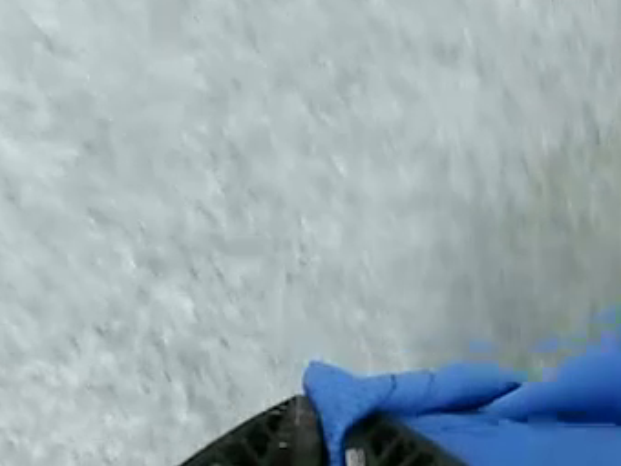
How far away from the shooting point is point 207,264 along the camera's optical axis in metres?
0.262

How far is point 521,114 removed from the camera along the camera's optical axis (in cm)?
27.1

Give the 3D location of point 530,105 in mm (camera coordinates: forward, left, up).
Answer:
(272, -72, 42)

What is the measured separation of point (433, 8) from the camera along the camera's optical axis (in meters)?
0.272

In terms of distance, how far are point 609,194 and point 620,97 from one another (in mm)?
32

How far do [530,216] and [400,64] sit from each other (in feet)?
0.212

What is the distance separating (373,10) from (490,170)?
64 mm

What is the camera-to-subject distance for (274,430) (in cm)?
12.6

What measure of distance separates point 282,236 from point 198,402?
0.058m

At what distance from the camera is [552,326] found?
0.872 ft

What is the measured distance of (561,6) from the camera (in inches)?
10.83

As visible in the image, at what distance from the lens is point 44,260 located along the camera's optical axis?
259mm

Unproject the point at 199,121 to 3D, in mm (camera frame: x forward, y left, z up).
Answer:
(265, 34, 35)

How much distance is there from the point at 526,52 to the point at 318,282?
4.00 inches

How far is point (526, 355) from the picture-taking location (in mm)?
264

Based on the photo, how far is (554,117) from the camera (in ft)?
0.891

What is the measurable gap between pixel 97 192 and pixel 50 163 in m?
0.016

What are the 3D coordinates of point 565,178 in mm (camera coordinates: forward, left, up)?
(270, -84, 18)
